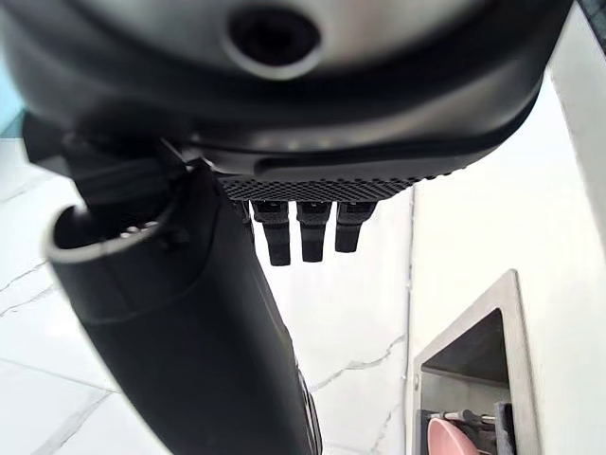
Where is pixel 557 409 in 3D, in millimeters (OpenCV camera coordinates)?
(133, 89, 146)

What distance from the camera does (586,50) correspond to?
0.168m

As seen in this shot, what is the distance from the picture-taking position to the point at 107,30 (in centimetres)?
3.9

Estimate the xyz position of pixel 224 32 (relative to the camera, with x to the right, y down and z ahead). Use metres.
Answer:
(-0.011, -0.029, 0.040)

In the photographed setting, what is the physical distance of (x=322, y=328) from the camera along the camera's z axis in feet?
2.079

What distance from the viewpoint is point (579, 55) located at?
0.555ft

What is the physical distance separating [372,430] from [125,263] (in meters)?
0.623

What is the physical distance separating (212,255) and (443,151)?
0.176 ft

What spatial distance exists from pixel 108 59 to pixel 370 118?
43 mm

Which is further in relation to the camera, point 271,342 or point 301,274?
point 301,274

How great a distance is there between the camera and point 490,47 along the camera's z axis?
4.6cm

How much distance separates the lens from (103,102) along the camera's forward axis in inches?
1.77

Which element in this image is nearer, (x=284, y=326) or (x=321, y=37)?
(x=321, y=37)

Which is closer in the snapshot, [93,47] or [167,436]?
[93,47]

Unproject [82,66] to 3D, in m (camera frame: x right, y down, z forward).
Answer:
(-0.032, -0.025, 0.041)

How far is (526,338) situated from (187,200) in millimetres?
222

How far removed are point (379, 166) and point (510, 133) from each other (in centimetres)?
2.9

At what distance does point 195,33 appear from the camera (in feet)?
0.130

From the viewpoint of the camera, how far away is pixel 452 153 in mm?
62

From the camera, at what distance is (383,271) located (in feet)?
2.153

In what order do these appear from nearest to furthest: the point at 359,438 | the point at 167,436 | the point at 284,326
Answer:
the point at 167,436, the point at 284,326, the point at 359,438

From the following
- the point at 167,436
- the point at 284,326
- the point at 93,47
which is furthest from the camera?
the point at 284,326

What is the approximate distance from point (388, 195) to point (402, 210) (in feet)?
2.187
